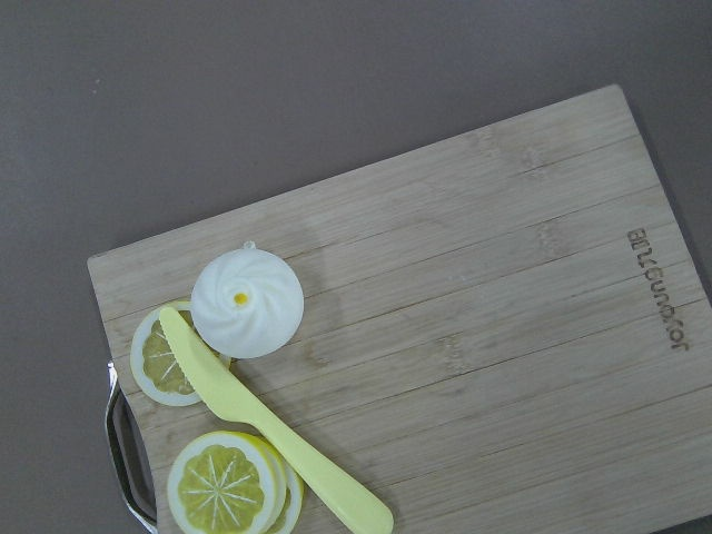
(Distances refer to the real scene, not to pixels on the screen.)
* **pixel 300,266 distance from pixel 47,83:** 0.215m
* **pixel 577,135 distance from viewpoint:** 0.300m
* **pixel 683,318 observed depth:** 0.286m
